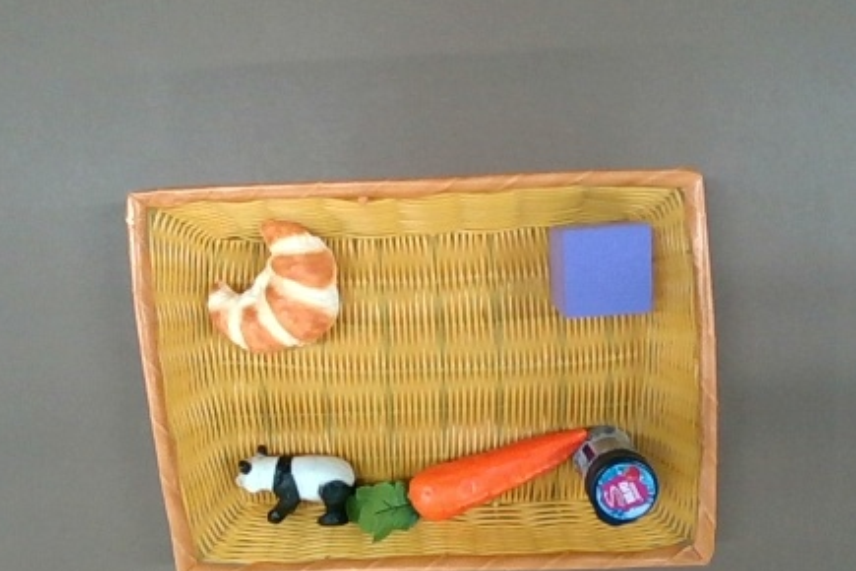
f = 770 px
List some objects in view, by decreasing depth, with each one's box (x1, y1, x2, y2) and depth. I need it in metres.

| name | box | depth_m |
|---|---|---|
| panda figurine | [236, 447, 354, 526] | 0.578 |
| orange carrot | [407, 429, 588, 520] | 0.576 |
| croissant | [207, 221, 340, 352] | 0.540 |
| blue block | [549, 222, 653, 317] | 0.521 |
| small black-lidded jar | [573, 425, 659, 526] | 0.518 |

